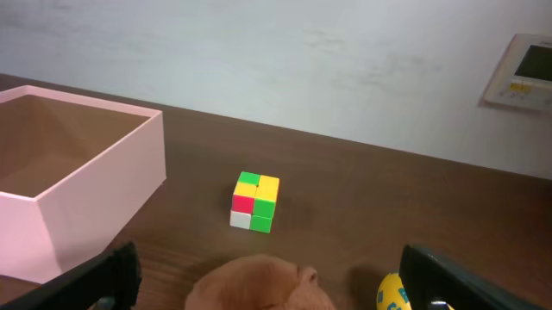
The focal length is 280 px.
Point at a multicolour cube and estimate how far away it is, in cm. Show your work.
Location: (255, 192)
Edge pixels: (249, 228), (259, 175)
Size in the image = sqrt((259 - 249)^2 + (228 - 175)^2) = 54 px
True size ≈ 6.6 cm
Depth = focal length * true size / size in the image = 280 * 6.6 / 54 = 34.2 cm
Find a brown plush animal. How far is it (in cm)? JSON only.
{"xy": [260, 282], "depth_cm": 20.4}
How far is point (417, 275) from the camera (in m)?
0.09
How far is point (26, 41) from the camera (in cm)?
62.8
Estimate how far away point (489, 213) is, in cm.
45.4
